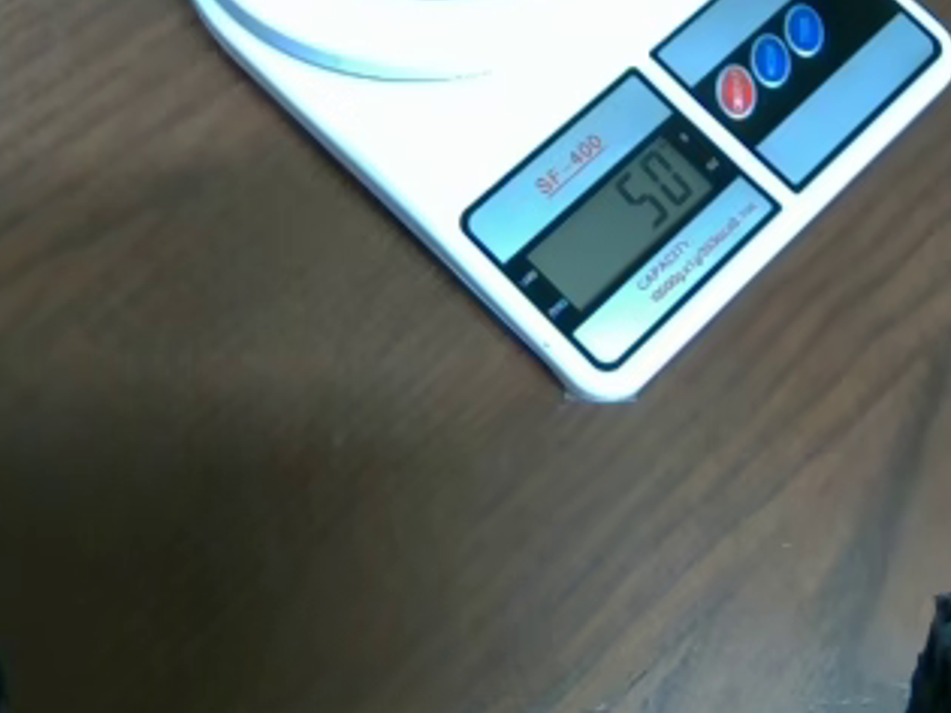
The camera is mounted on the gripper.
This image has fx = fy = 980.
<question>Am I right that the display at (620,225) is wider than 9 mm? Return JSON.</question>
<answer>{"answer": true}</answer>
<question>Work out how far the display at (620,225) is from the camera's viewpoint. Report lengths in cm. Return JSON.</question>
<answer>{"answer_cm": 25.1}</answer>
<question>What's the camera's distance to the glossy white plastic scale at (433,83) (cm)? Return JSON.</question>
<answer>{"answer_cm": 26.0}</answer>
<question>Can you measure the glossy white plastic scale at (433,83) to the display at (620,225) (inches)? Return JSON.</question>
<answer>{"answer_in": 2.5}</answer>
